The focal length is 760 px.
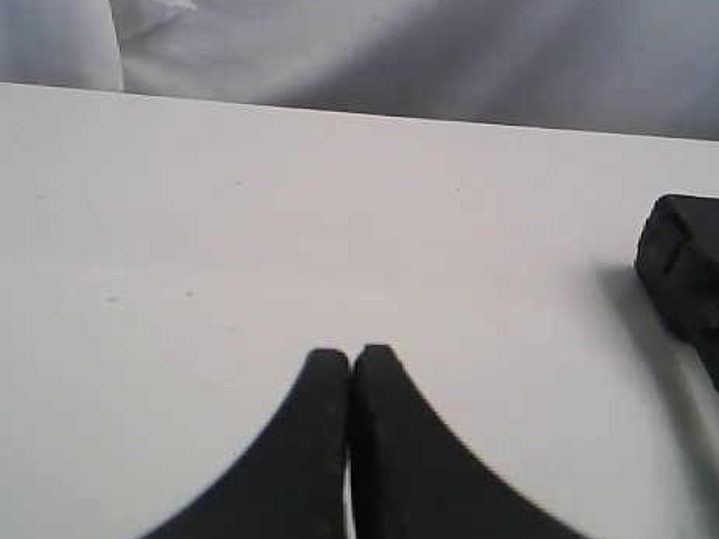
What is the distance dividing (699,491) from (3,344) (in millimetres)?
346

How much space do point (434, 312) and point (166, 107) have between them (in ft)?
1.111

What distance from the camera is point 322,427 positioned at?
3.55 inches

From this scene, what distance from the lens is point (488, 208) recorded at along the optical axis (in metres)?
0.555

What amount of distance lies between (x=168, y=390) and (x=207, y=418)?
0.027 m

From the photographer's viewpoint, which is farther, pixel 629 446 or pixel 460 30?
pixel 460 30

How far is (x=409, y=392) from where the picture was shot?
10.1 centimetres

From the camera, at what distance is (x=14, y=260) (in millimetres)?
459

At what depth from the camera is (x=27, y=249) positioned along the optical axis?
18.48 inches

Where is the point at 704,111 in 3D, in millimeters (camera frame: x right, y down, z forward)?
(399, -184, 892)

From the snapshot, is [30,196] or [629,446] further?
[30,196]

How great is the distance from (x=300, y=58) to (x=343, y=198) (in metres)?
0.393

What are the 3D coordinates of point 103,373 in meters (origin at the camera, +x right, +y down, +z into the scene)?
(-0.129, 0.052, 0.387)

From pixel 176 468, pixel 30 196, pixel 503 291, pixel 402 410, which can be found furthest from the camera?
pixel 30 196

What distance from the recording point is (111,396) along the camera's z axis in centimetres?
37.5

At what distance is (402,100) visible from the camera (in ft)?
2.965

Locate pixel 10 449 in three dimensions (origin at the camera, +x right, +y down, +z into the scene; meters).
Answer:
(-0.155, 0.080, 0.345)

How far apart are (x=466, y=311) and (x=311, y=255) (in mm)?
106

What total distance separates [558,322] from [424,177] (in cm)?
18.2

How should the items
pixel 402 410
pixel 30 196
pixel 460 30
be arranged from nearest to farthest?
pixel 402 410 → pixel 30 196 → pixel 460 30

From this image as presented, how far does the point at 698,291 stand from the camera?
41.9 cm

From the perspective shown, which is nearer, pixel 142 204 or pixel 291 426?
pixel 291 426

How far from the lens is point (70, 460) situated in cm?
34.3
